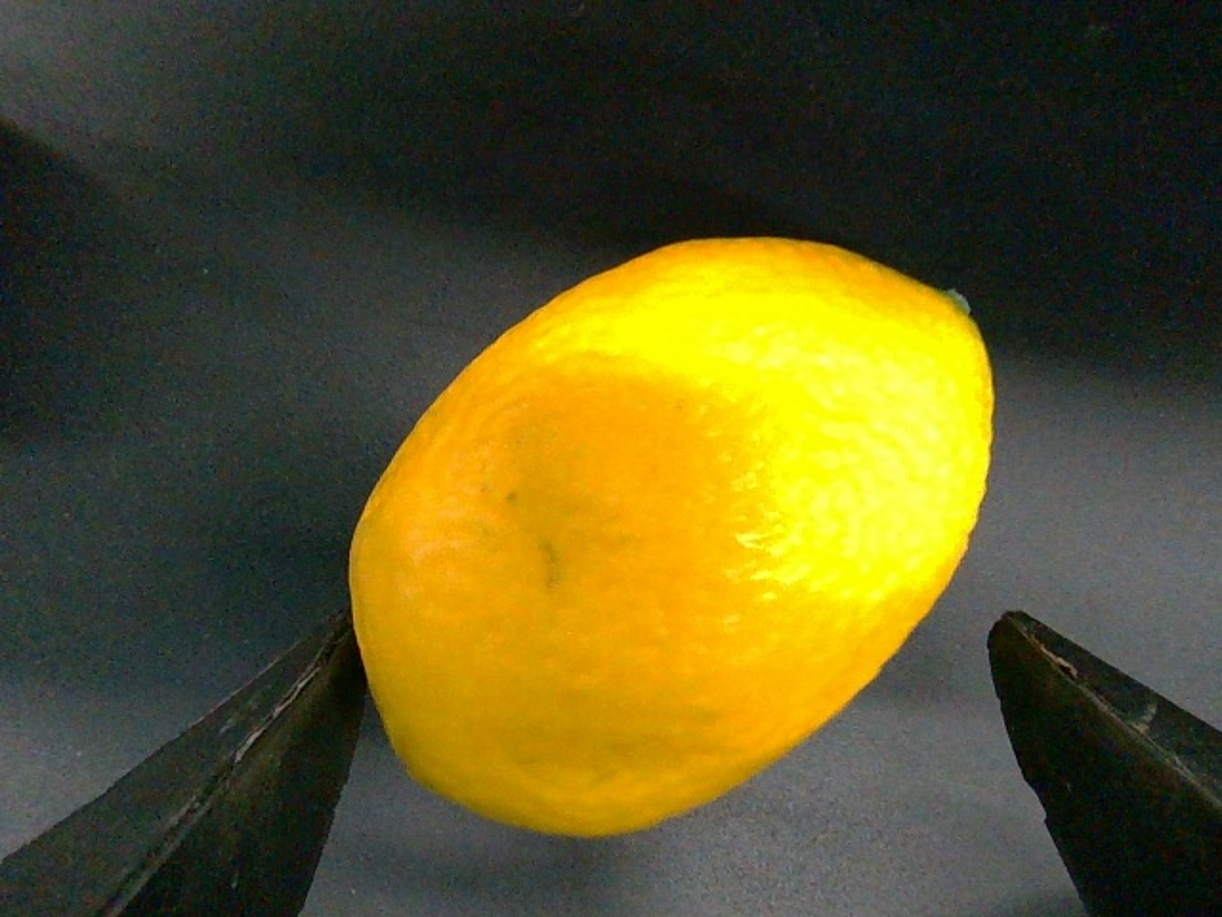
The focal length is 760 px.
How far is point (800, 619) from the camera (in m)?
0.073
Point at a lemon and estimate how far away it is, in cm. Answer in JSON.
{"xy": [669, 537], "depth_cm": 7.1}
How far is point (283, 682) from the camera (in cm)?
8.0
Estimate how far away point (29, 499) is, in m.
0.138
